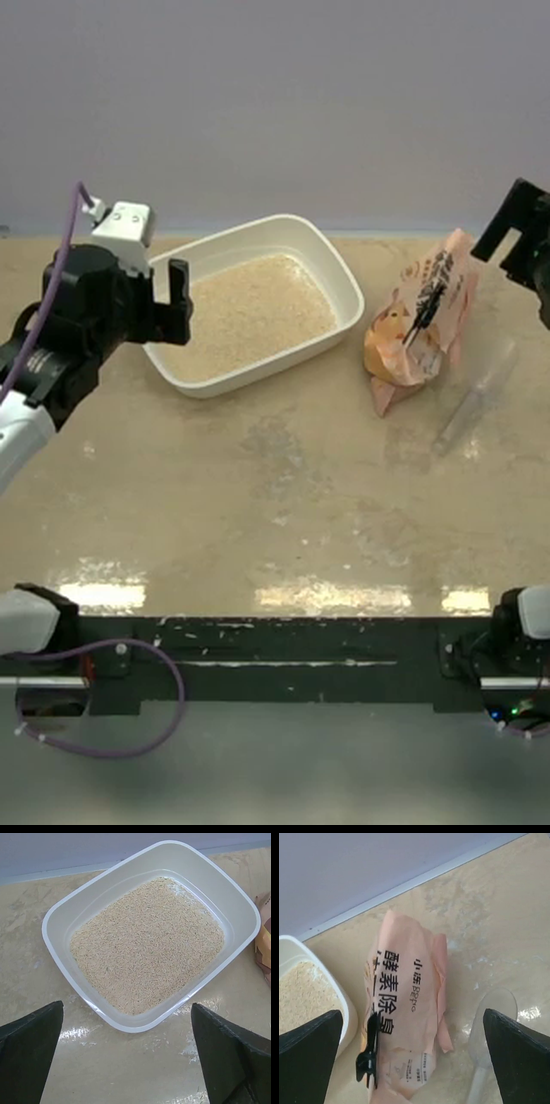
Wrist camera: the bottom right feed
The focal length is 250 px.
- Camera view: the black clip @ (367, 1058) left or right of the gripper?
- Left
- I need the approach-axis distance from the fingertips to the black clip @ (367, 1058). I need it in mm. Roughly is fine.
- 29 mm
